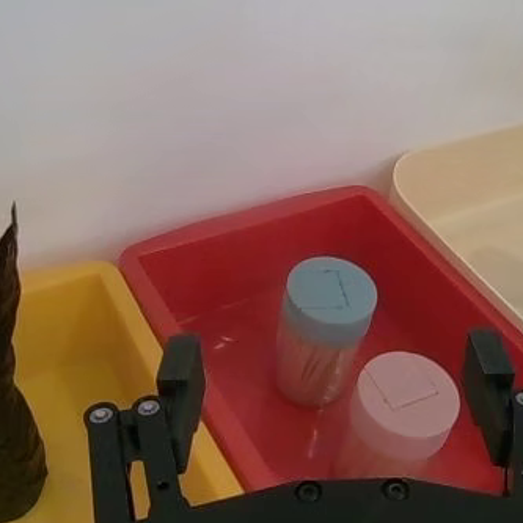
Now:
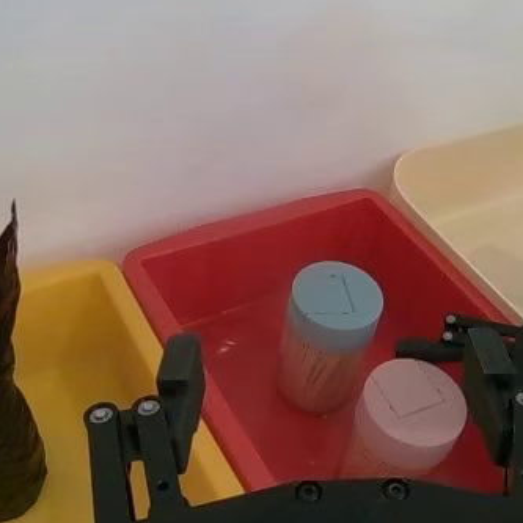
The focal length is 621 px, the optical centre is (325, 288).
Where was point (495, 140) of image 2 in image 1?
[494, 141]
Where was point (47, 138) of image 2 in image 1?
[47, 141]
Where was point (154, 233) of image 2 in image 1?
[154, 234]
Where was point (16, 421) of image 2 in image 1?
[16, 422]
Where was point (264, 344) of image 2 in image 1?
[264, 345]
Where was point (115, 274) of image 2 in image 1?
[114, 274]
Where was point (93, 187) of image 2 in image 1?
[93, 189]
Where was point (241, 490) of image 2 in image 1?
[240, 490]
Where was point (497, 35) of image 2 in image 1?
[495, 36]
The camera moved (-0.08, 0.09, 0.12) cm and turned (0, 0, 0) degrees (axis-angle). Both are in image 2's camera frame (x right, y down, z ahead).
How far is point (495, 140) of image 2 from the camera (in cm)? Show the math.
Same point in image 1: (494, 141)
Lens distortion: small
Corrected for the turn = (494, 141) rotated by (0, 0, 0) degrees = (494, 141)
Disparity in x = 494 - 495 = -1 px, too small to triangulate
Estimated depth: about 52.4 cm
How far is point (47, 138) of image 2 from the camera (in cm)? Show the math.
Same point in image 1: (47, 141)
Lens distortion: small
Corrected for the turn = (47, 141) rotated by (0, 0, 0) degrees = (47, 141)
Disparity in y = 141 - 138 = 3 px, too small to triangulate
Estimated depth: about 29.8 cm
